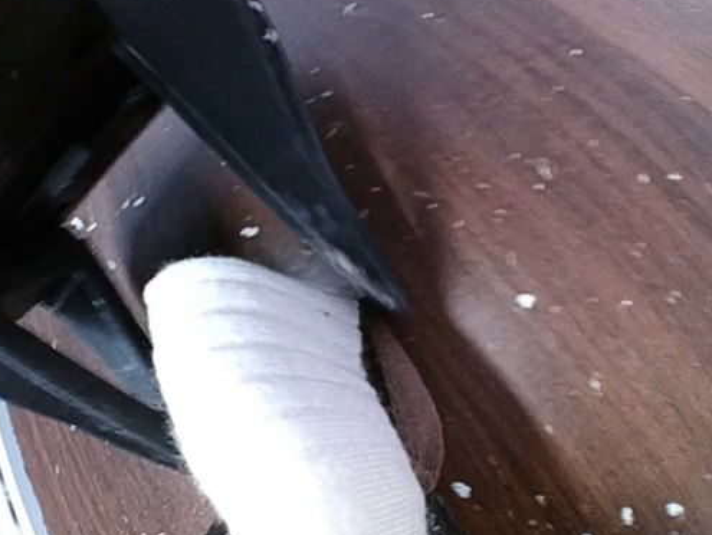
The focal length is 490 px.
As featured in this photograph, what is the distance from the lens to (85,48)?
0.070 metres

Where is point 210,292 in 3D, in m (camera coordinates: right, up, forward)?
(-0.024, -0.004, 0.079)

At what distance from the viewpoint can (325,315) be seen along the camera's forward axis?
0.090 m

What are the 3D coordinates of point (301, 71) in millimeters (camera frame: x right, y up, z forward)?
(-15, 55, 129)

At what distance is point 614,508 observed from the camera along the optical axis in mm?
81

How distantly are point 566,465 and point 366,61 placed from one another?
0.351 ft

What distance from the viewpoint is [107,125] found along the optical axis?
0.340 ft

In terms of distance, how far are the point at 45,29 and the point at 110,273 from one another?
4.22 inches

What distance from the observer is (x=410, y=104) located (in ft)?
0.371

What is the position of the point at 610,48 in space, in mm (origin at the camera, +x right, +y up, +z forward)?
(59, 49, 93)

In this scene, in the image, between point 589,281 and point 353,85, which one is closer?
point 589,281

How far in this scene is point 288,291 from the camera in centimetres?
8.6

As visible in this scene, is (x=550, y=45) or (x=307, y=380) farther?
(x=550, y=45)

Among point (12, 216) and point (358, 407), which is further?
point (12, 216)

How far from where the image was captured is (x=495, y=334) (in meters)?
0.097

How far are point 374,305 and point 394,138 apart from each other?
40 millimetres

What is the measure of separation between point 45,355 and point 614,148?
0.422 ft

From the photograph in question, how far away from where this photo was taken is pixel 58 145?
9.9 cm

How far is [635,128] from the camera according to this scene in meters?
0.090

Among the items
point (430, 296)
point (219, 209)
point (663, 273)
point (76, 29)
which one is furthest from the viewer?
point (219, 209)

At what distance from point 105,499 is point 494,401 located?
13.3cm

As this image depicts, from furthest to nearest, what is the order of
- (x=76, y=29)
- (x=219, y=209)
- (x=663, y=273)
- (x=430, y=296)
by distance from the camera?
(x=219, y=209) > (x=430, y=296) > (x=663, y=273) > (x=76, y=29)

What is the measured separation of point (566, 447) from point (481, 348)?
0.027m
